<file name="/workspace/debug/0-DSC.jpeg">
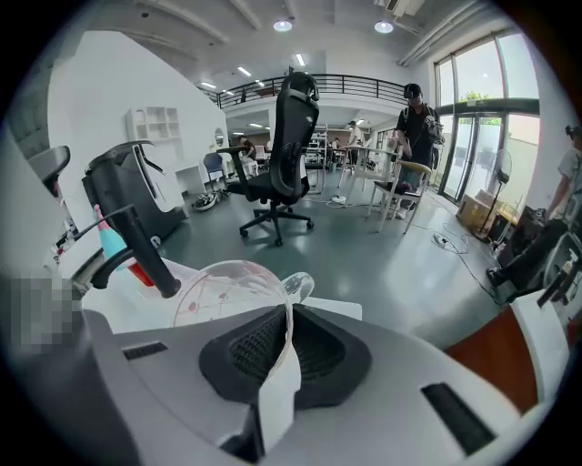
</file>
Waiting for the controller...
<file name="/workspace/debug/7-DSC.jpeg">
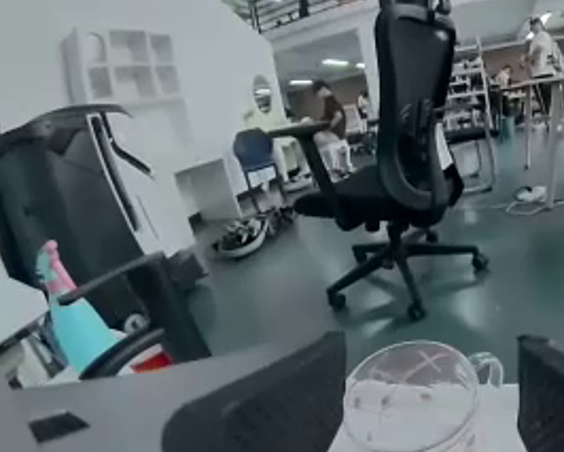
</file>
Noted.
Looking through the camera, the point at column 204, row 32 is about 3.51 m away.
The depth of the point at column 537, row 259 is 1.04 m.
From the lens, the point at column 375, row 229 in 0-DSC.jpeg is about 1.29 m away.
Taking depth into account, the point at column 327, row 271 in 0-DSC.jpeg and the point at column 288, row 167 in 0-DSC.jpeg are 0.73 m apart.
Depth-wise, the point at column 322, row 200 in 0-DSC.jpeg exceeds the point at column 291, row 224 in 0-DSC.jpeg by 0.52 m.
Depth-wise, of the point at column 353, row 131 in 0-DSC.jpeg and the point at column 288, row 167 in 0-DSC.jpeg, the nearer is the point at column 288, row 167 in 0-DSC.jpeg.
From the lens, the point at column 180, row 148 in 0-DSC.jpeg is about 2.04 m away.
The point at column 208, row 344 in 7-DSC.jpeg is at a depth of 1.41 m.
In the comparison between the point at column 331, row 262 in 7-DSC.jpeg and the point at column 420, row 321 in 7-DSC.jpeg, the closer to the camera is the point at column 420, row 321 in 7-DSC.jpeg.
